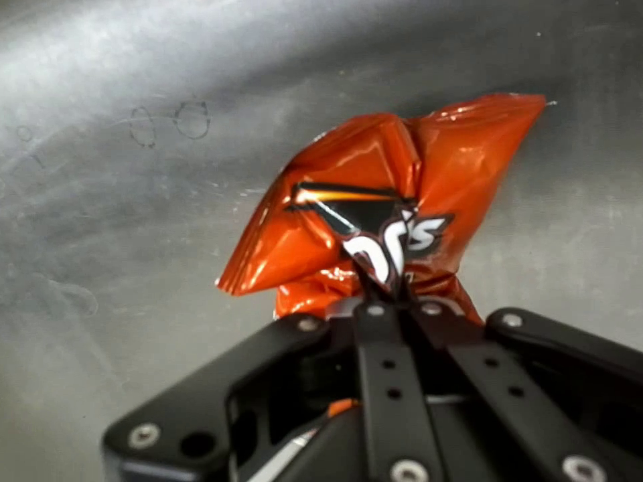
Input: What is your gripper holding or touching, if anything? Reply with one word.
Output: Bag
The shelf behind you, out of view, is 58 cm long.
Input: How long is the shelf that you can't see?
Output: 58 cm
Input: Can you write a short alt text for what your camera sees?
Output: A black robot gripper at a shiny orange snack bag on a scuffed grey metal surface.
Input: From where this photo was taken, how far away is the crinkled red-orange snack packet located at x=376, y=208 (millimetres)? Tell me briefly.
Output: 142 mm or so.
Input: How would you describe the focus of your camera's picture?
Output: Slightly soft and blurry
